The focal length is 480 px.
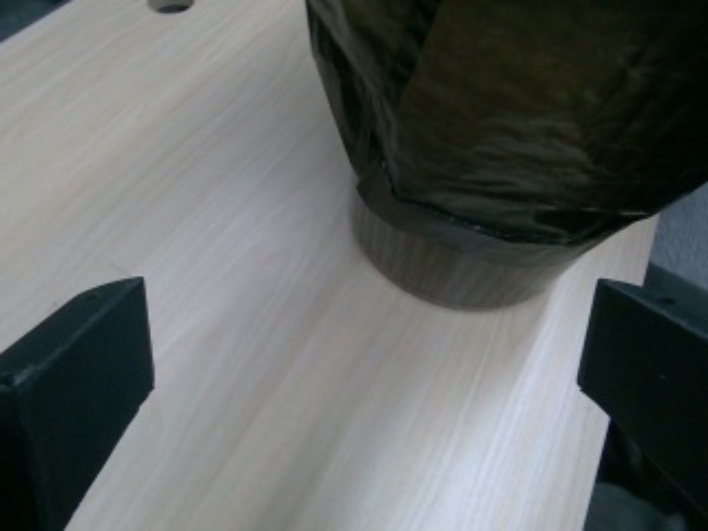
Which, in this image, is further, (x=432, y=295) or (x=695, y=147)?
(x=432, y=295)

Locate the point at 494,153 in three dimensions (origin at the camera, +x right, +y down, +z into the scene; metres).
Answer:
(0.054, -0.043, 0.191)

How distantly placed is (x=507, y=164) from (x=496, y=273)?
3.83 inches

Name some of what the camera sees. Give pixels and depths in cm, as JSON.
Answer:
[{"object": "round bin", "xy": [456, 271], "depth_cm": 28.6}]

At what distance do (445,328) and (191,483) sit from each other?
7.23 inches

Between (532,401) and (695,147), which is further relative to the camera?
(532,401)

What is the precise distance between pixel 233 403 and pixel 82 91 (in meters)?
0.321

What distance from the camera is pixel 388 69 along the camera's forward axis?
0.182 meters

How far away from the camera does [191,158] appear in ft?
1.263

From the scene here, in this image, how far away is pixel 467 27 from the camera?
0.502 feet

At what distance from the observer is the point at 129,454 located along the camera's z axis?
0.264m

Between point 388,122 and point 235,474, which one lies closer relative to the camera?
point 388,122

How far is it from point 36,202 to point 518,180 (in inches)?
13.41

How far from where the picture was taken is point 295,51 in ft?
1.543

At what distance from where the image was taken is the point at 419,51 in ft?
0.549

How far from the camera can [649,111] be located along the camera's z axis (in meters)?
0.164

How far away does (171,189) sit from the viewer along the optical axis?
366 mm

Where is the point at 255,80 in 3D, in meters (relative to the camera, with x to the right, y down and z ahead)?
(-0.092, -0.172, 0.442)
